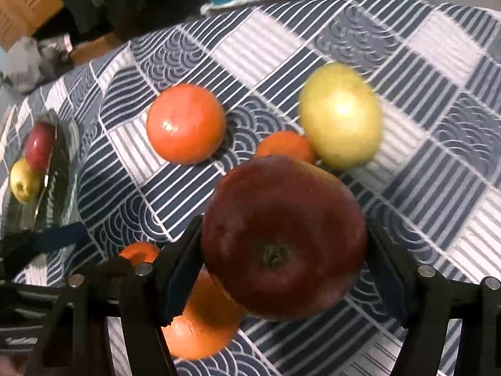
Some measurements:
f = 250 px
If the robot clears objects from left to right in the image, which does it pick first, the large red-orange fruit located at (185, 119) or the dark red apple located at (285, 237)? the large red-orange fruit
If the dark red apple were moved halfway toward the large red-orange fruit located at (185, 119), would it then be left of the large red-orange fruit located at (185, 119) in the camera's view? no
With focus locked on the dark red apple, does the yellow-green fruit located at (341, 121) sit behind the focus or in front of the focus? behind the focus
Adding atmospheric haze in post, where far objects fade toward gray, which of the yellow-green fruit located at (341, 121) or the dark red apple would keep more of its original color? the dark red apple
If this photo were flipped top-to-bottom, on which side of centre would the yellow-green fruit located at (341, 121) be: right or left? right
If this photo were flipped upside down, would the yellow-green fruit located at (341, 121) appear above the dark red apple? no
